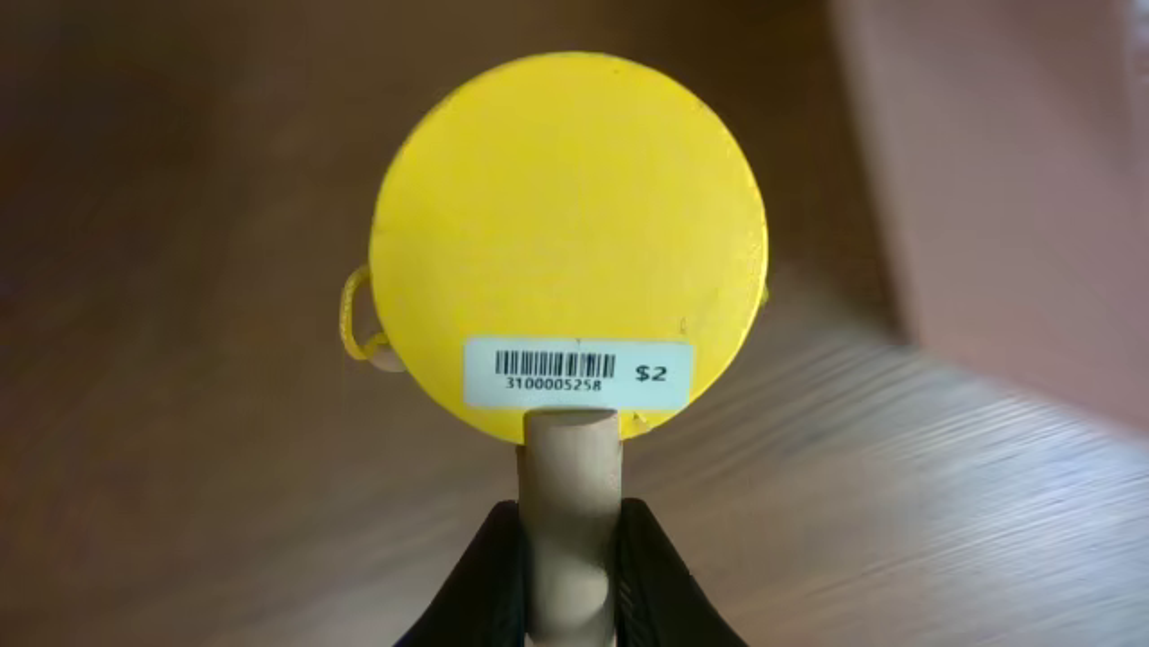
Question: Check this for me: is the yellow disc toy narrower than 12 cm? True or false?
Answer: true

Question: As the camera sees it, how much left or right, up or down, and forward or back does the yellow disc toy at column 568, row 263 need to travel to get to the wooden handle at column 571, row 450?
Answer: right: 0.0 cm, then down: 2.3 cm, then forward: 0.3 cm

